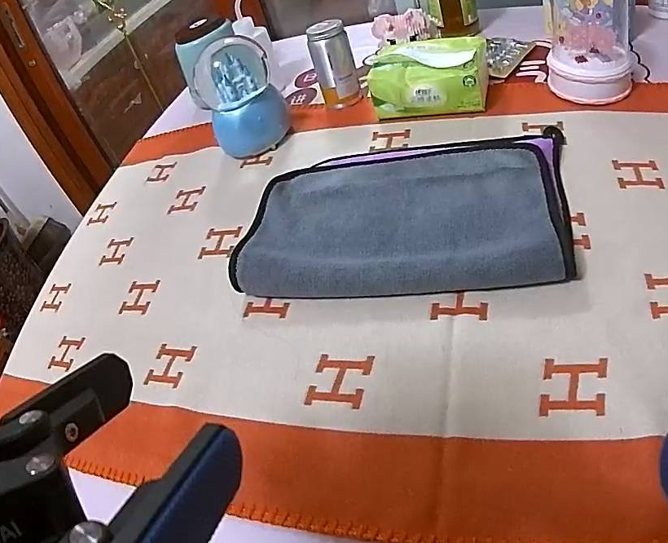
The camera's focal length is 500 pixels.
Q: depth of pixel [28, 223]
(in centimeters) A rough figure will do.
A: 163 cm
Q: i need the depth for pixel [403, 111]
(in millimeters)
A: 573 mm
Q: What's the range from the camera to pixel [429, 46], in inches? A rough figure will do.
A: 22 in
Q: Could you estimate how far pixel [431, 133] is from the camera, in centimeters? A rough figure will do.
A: 55 cm
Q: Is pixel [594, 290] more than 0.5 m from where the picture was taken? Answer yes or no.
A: no
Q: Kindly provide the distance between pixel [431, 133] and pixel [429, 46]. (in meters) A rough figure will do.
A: 0.12 m
